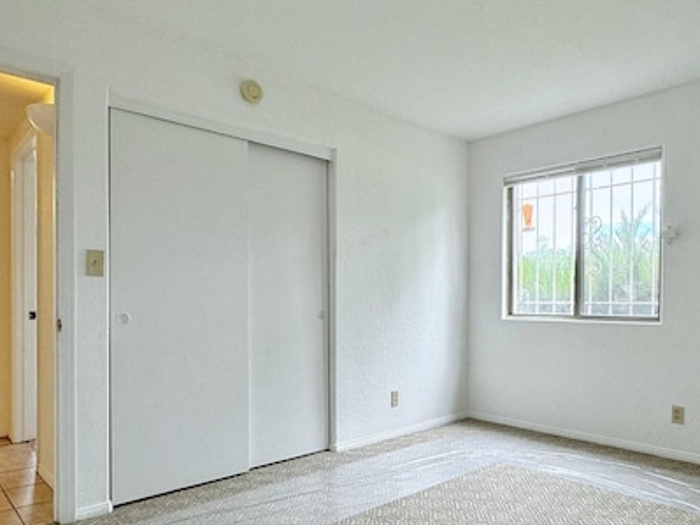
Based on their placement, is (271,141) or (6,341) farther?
(6,341)

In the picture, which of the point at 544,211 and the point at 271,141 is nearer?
the point at 271,141

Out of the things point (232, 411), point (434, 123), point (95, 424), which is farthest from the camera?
point (434, 123)

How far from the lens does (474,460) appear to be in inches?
133

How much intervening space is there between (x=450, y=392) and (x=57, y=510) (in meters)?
3.06

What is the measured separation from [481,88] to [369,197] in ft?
3.45

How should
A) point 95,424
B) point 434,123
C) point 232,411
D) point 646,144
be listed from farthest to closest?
point 434,123, point 646,144, point 232,411, point 95,424

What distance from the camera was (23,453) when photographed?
145 inches

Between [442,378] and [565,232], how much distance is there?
5.09ft

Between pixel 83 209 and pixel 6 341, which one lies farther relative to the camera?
pixel 6 341

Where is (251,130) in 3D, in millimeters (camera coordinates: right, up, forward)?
(-586, 775, 3277)

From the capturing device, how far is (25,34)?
98.3 inches

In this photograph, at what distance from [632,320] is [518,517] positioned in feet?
6.27

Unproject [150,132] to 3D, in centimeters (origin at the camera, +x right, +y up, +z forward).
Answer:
(-105, 67, 289)

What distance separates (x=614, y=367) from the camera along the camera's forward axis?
3.70 m

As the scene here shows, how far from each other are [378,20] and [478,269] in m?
2.50

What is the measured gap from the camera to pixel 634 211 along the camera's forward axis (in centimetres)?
377

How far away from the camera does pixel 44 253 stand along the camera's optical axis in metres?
3.16

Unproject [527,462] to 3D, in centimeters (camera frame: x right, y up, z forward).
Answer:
(116, -131, 332)

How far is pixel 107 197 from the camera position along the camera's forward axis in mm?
2687

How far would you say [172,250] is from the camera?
9.60 feet

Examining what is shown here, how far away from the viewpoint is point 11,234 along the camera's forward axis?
4.12 meters

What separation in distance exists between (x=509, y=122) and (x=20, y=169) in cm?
375
